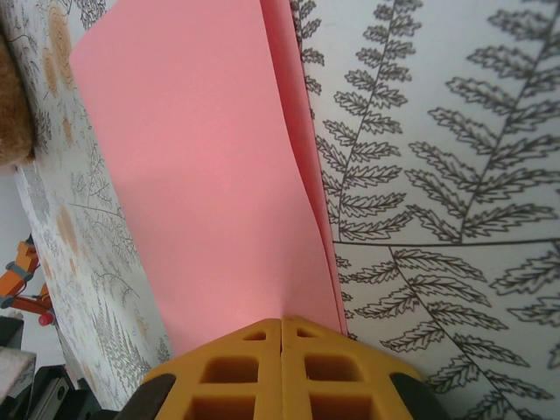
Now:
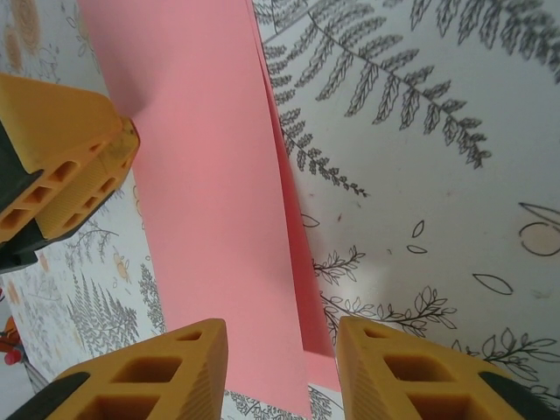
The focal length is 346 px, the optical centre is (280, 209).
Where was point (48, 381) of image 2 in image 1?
[74, 354]
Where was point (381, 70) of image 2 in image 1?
[483, 375]
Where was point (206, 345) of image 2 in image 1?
on the gripper
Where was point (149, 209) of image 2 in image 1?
[171, 300]
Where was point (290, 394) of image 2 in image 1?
out of view
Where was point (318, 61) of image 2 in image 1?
[393, 307]
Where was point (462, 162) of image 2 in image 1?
out of view
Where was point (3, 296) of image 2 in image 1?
[40, 262]
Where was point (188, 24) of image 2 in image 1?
[229, 162]
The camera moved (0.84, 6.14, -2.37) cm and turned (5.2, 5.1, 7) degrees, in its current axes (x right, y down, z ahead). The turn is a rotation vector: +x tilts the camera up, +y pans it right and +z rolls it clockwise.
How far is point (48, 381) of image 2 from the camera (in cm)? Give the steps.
In image 1: (74, 354)
Lens distortion: small
Without the rotation = (74, 354) rotated by (-5.2, -5.1, -7) degrees = (42, 432)
Shift in y = 432 - 381 = 51 px
Pixels from centre = 432 - 209 = 223 px
Depth = (focal length * move down - pixels from centre * move ahead) / shift = (346 * 6.14 - 223 * (-2.37)) / 51 = (2124.44 - (-528.51)) / 51 = 2652.95 / 51 = 52.0 cm
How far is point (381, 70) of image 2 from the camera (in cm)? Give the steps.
In image 1: (483, 375)
Lens distortion: small
Without the rotation = (483, 375) rotated by (-5.2, -5.1, -7) degrees = (472, 381)
Shift in y = 381 - 70 = 311 px
Pixels from centre = 381 - 209 = 172 px
Depth = (focal length * move down - pixels from centre * move ahead) / shift = (346 * 6.14 - 172 * (-2.37)) / 311 = (2124.44 - (-407.64)) / 311 = 2532.08 / 311 = 8.1 cm
